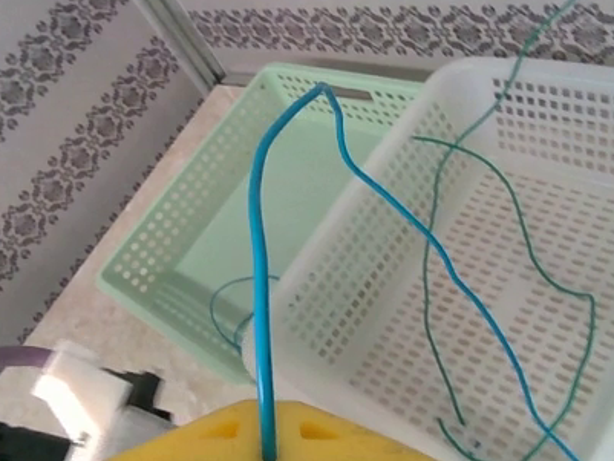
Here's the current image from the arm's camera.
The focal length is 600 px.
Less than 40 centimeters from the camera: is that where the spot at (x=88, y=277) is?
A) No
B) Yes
A

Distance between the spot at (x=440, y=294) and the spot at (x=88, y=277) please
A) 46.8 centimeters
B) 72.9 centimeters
A

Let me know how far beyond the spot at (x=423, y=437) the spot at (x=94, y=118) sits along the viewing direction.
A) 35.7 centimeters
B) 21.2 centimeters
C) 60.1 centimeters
A

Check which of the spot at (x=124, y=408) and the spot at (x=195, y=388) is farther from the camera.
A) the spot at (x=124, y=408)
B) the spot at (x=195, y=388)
B

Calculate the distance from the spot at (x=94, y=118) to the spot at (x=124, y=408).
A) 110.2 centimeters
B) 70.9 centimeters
B

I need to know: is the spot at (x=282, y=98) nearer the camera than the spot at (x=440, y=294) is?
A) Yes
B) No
B

